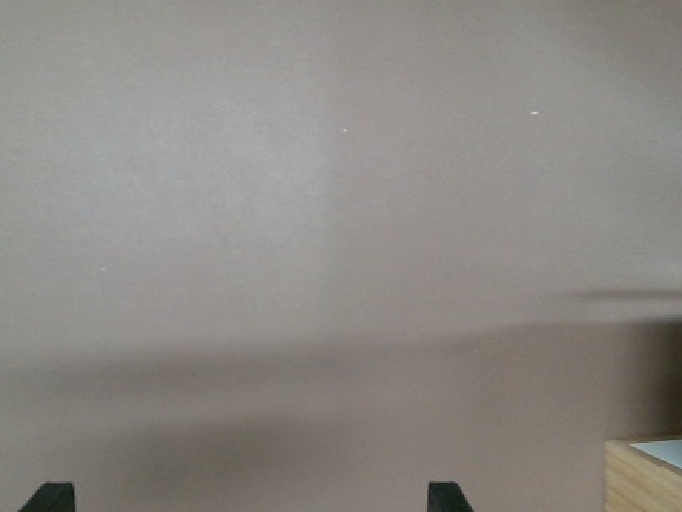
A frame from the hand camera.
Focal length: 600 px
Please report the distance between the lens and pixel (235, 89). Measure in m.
0.474 meters
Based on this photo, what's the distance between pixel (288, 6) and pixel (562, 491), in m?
0.484 meters
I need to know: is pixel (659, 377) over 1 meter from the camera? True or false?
false
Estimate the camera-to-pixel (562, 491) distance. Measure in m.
0.548 meters
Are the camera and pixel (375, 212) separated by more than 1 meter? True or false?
false
